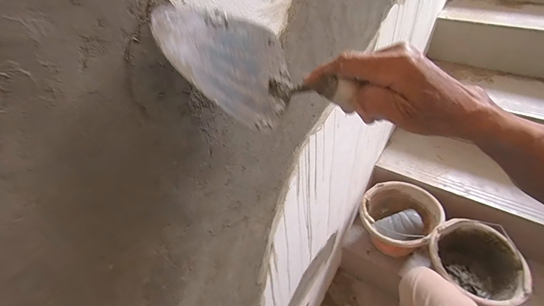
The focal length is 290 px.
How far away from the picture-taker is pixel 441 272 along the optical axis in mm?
810

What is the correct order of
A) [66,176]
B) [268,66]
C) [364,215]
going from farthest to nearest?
[364,215]
[268,66]
[66,176]

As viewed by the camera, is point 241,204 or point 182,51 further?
point 241,204

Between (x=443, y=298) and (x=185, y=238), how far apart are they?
546 mm

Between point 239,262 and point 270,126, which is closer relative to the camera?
point 270,126

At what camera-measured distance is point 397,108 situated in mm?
245

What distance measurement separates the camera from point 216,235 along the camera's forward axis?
0.341m

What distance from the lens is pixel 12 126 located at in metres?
0.148

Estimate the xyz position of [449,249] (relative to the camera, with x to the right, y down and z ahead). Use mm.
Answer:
(559, 304, 933)

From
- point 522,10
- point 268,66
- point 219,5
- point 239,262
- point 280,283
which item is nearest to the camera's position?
point 219,5

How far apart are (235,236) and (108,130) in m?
0.231

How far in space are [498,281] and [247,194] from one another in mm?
929

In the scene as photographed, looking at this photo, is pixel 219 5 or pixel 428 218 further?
pixel 428 218

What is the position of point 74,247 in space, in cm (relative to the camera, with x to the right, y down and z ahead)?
(-13.1, 6.3, 19.6)

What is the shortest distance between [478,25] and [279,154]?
1150mm

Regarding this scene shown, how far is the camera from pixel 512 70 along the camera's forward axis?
1.205m

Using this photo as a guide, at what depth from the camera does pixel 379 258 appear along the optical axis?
3.400 ft

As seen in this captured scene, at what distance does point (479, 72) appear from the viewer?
1100 millimetres

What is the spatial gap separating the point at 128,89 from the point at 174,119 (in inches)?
1.84

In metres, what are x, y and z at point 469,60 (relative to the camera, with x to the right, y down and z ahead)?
(0.833, -0.390, 1.237)

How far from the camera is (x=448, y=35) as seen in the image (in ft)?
3.900

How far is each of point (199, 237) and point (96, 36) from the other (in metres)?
0.216

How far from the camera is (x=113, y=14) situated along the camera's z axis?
0.168m
